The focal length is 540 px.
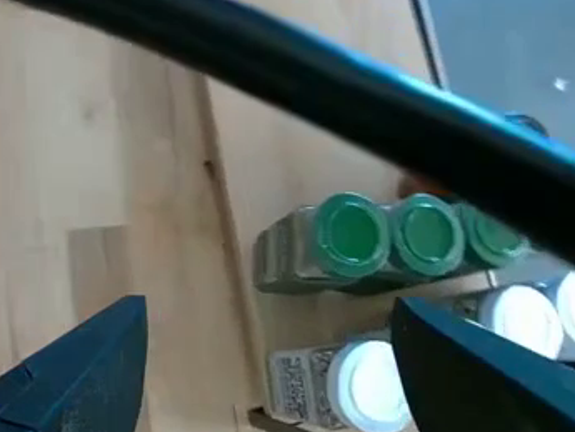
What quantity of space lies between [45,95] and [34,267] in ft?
0.436

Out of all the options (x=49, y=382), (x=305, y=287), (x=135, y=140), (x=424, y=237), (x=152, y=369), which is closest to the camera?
(x=49, y=382)

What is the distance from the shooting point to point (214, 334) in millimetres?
398

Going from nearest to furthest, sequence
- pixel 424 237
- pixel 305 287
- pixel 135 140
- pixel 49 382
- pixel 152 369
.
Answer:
pixel 49 382 < pixel 424 237 < pixel 305 287 < pixel 152 369 < pixel 135 140

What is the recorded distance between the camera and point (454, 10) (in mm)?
1747

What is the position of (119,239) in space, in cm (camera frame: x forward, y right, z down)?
(38.9, -12.6, 1.7)

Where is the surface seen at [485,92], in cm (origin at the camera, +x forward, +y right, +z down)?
(169.3, 58.4, -36.8)

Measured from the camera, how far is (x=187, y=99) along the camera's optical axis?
1.431 feet

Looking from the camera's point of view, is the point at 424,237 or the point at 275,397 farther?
the point at 275,397

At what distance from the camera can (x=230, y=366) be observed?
39.7 cm

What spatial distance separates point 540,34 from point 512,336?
1809 mm

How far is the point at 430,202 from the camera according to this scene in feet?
1.007

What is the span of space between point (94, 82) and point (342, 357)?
287 mm

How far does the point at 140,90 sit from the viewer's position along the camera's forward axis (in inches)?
16.66

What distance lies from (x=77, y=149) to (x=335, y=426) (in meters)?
0.269

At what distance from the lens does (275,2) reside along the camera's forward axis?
434 millimetres

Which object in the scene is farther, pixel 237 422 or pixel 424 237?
pixel 237 422

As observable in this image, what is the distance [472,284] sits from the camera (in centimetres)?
41.0

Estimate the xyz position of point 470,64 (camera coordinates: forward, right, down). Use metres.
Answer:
(1.706, 0.545, -0.457)

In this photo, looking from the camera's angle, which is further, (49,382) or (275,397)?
(275,397)

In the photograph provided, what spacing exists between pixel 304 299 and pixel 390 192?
112 mm

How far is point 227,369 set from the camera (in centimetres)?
39.6

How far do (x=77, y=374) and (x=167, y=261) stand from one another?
1.107ft
